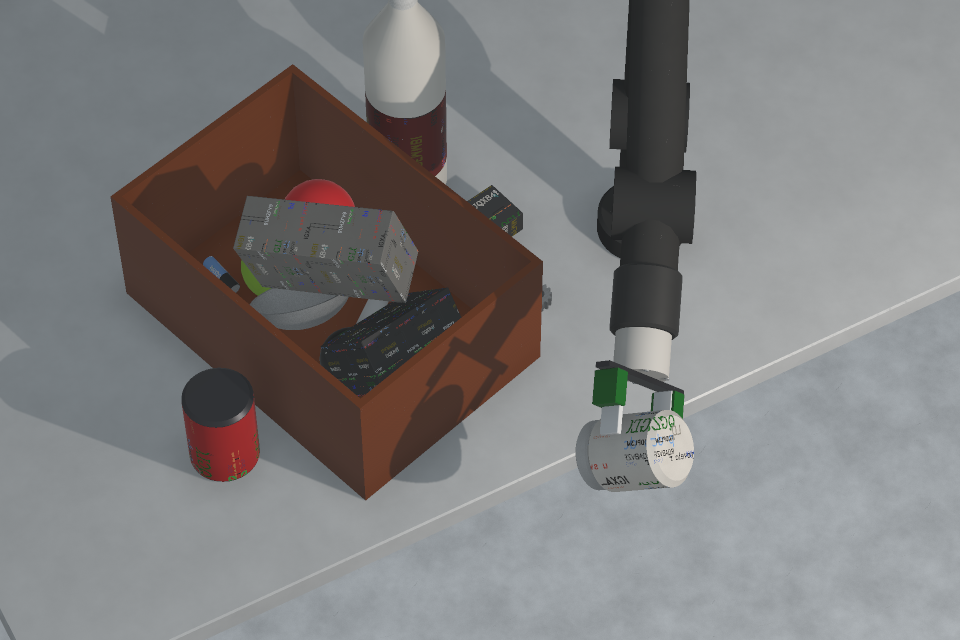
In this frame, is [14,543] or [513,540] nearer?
[14,543]

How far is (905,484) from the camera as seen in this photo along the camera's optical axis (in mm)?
3937

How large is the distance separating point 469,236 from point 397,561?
37.17 inches

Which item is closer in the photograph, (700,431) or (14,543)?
(14,543)

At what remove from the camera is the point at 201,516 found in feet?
9.739

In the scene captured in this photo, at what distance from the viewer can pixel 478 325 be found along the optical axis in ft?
9.607

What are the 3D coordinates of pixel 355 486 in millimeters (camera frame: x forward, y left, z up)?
(2977, 129, -173)

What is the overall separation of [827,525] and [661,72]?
4.006 feet

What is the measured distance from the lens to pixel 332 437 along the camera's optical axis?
115.86 inches

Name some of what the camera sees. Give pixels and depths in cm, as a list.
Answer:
- battery [221, 273]: 313.3 cm
- box [389, 338]: 294.1 cm

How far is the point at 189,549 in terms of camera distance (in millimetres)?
2945

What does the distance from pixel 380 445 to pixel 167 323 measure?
31.9cm

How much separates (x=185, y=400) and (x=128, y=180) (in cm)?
40.4

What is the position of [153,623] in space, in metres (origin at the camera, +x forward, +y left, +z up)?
(2.894, 0.330, -0.307)

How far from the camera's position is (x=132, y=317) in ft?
10.232

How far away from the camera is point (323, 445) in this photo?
2975 mm

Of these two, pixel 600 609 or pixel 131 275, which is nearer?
pixel 131 275

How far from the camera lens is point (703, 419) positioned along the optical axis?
4000 millimetres
